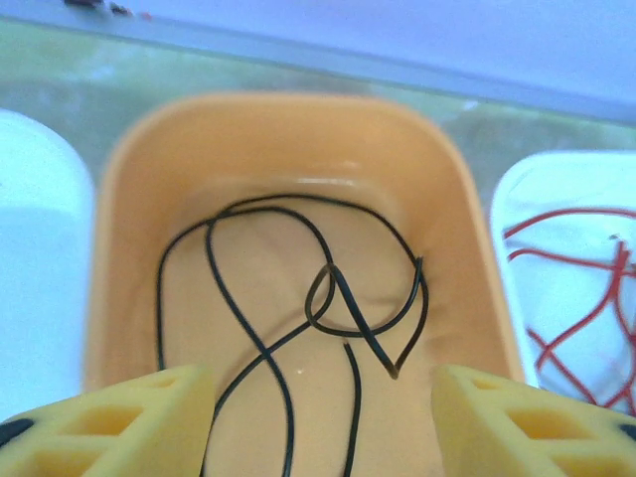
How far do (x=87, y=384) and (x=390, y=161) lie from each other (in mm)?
171

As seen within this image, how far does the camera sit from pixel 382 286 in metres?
0.224

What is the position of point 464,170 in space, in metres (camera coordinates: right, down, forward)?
(0.070, -0.032, 0.186)

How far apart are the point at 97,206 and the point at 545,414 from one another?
0.514 feet

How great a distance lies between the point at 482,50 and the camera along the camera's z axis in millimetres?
300

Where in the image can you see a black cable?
(264, 354)

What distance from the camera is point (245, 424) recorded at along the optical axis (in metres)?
0.189

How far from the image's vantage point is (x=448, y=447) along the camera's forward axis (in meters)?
0.084

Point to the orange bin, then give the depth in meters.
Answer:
(268, 109), 0.184 meters

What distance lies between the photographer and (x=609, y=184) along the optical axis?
228 millimetres

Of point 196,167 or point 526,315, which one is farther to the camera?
point 526,315

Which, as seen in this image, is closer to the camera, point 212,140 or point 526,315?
point 212,140

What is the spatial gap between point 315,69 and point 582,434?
28.0 centimetres

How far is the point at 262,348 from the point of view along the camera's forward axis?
20.0 cm

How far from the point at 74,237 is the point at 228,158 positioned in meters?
0.090

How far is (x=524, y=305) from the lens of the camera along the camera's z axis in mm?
236

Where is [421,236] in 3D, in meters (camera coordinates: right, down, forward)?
(0.058, -0.001, 0.218)

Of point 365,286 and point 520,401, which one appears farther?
point 365,286

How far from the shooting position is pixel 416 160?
0.669 feet
